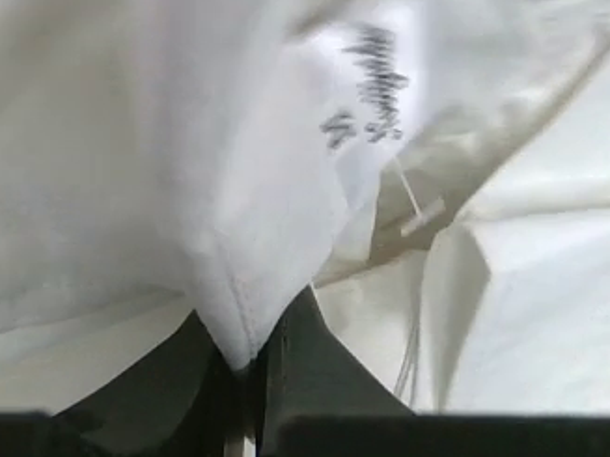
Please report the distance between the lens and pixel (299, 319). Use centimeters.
Depth: 11.2 centimetres.
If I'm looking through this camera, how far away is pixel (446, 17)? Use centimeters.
12.2 centimetres or so.
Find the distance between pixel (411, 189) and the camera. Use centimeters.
The depth is 14.2 centimetres.
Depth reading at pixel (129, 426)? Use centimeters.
7.3 centimetres or so.
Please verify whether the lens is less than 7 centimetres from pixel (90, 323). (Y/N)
N
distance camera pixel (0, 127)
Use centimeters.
Roughly 12.8 centimetres from the viewpoint.
